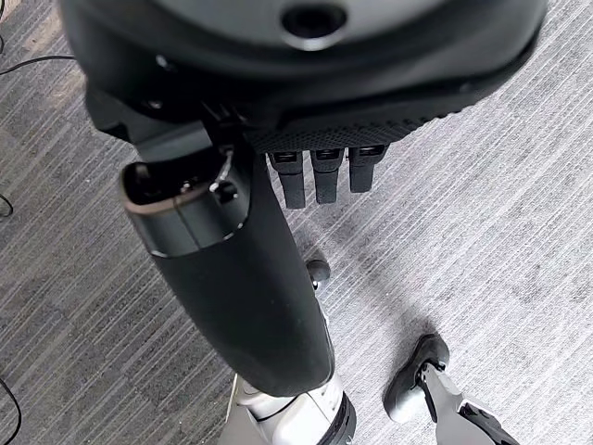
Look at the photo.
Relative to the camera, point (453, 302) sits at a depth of 0.593m.
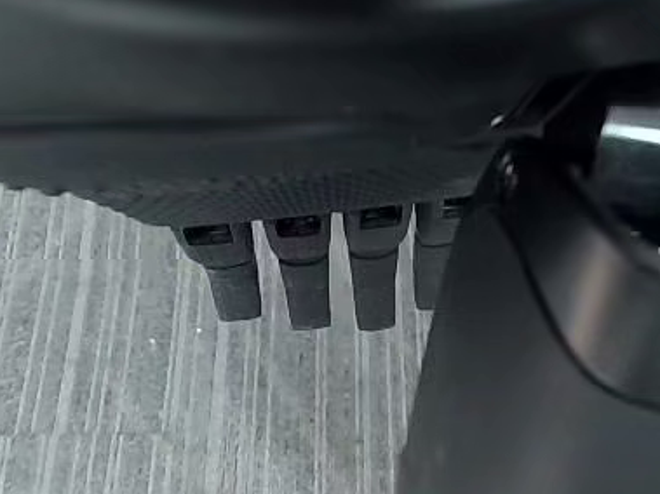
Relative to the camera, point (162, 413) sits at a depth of 0.524m.
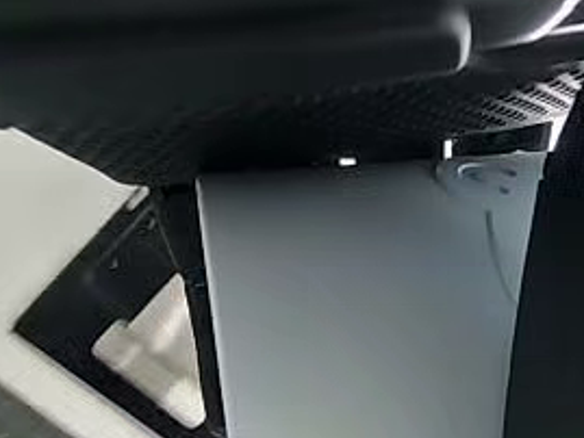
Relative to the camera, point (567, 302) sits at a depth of 0.069m.
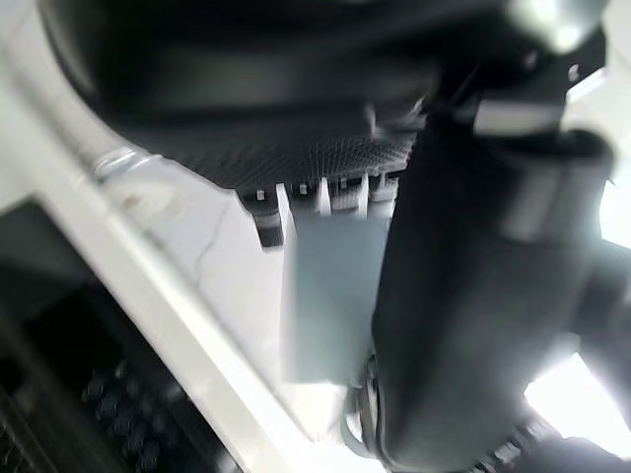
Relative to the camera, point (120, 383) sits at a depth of 0.330m.
